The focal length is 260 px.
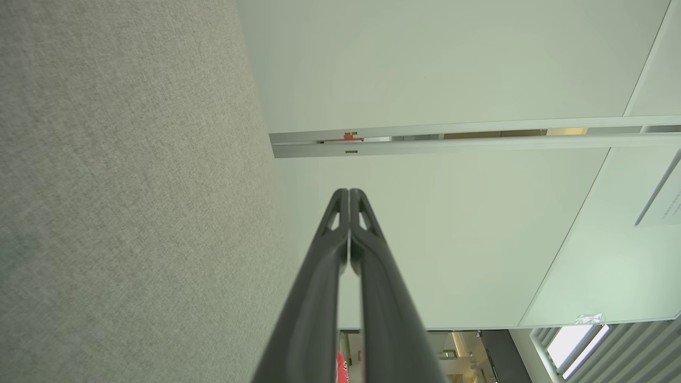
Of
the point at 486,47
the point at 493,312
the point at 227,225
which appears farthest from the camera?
the point at 493,312

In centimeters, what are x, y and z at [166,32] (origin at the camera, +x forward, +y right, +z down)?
(19.2, -13.6, -11.5)

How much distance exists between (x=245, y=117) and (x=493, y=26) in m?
0.587

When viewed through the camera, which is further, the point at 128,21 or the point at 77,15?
the point at 128,21

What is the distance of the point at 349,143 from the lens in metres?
0.744

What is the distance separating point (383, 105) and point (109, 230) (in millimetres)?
634

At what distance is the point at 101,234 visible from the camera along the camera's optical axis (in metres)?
0.139

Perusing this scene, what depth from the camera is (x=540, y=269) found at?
97.9cm

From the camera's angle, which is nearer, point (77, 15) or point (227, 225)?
point (77, 15)

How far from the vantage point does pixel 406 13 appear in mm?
570

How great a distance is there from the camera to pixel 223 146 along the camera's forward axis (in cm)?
26.5

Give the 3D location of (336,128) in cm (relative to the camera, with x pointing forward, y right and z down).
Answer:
(72.5, -2.0, -15.0)

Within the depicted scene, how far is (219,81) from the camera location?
26.7 cm

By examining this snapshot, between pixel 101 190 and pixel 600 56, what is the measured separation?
919 millimetres

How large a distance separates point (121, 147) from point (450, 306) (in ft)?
4.190

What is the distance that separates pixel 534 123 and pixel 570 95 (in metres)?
0.100

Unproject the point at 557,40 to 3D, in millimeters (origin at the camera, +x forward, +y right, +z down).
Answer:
(576, 488, -325)

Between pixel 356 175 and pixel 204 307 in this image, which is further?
pixel 356 175

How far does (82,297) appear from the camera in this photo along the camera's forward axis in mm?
128

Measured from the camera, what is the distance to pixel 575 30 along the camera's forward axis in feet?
1.844

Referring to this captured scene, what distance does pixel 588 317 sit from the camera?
114.4cm

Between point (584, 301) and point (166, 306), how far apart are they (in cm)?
153.5

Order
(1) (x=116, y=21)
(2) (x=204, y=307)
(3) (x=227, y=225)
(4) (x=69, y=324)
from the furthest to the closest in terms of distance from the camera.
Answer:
1. (3) (x=227, y=225)
2. (2) (x=204, y=307)
3. (1) (x=116, y=21)
4. (4) (x=69, y=324)
